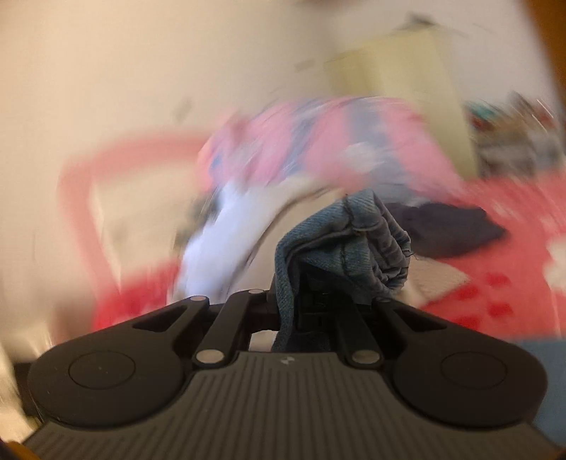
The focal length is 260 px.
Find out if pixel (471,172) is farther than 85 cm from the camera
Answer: Yes.
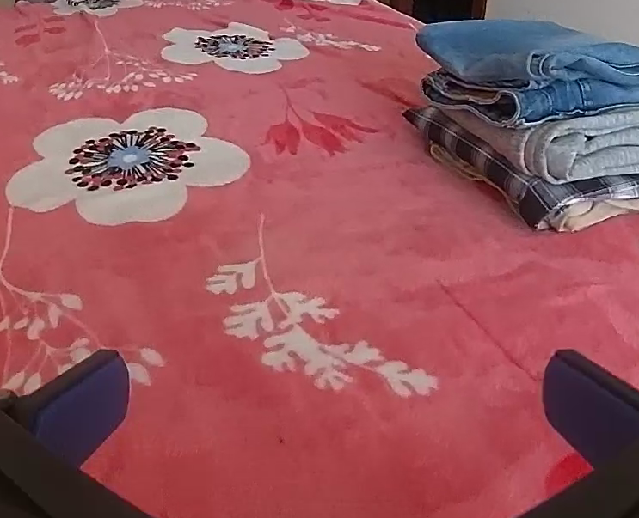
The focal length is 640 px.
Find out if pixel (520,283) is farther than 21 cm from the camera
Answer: Yes.
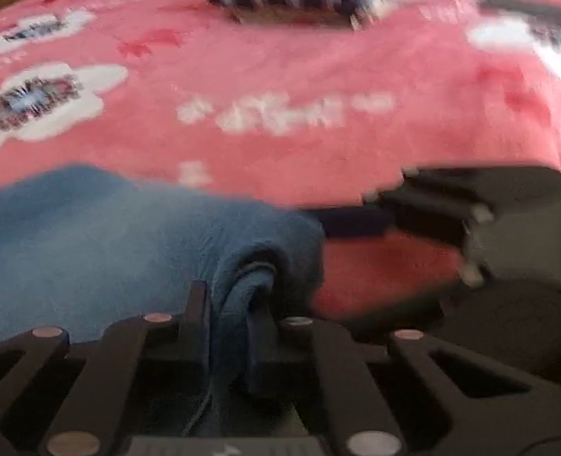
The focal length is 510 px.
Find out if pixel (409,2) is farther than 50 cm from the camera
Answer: Yes.
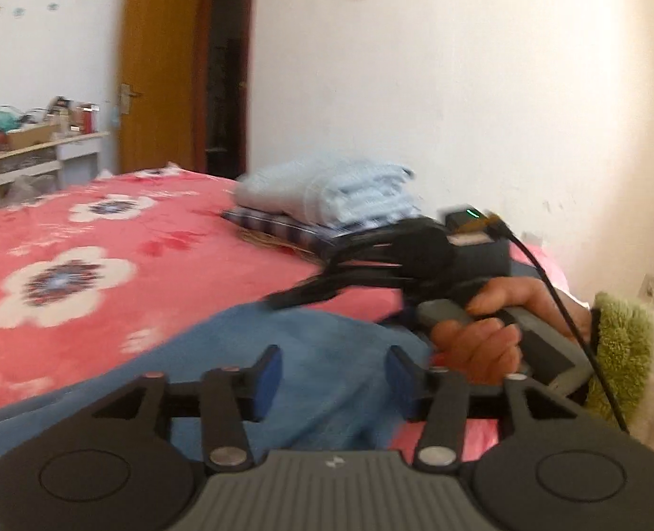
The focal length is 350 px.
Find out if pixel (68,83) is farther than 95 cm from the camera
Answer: Yes.
